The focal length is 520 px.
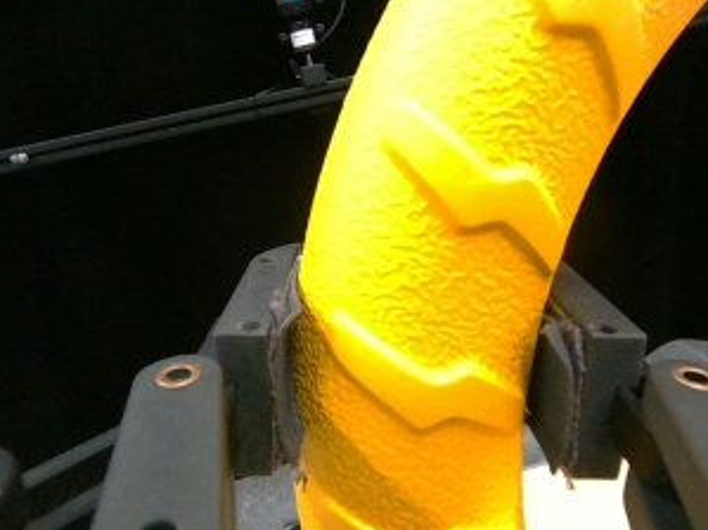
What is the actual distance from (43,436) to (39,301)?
1.093 feet

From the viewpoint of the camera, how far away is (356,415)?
0.079 m

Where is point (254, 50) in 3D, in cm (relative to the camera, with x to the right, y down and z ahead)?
(-18.7, -40.5, 96.7)

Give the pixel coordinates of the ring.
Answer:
[477,247]

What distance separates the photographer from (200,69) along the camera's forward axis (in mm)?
963

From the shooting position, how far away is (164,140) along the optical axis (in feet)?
3.169

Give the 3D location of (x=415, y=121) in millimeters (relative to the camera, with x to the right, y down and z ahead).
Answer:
(8, -19, 69)

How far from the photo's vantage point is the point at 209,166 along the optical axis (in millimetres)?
1007

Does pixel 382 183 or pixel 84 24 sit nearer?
pixel 382 183

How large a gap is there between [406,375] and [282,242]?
3.345 feet

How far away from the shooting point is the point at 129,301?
108.3cm

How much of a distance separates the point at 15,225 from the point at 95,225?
0.149m

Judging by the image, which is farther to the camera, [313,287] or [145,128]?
[145,128]

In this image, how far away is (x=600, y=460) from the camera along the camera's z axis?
0.078 metres

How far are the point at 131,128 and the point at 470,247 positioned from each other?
996 mm

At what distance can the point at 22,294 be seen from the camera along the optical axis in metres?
1.053

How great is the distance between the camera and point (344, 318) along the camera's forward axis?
7.6cm

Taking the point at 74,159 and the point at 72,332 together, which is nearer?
the point at 74,159
